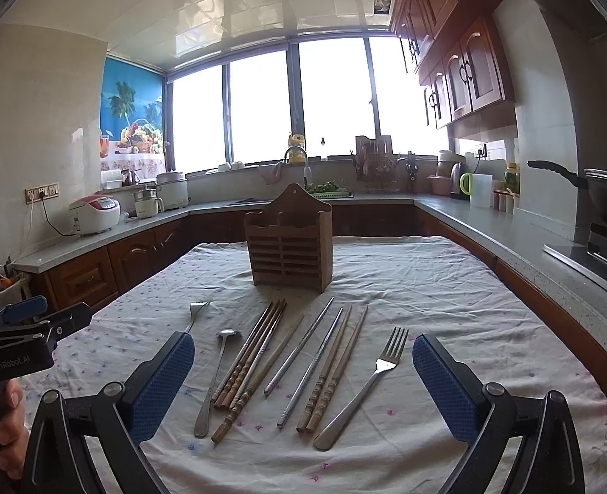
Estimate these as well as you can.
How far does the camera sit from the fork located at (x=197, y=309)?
15.3 inches
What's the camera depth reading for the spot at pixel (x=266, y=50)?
75.1 inches
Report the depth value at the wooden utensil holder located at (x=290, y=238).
17.6 inches
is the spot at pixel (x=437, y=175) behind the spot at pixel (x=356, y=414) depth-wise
yes
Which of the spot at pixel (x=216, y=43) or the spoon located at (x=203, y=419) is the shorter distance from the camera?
the spoon located at (x=203, y=419)
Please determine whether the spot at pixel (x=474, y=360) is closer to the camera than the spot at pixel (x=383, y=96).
yes
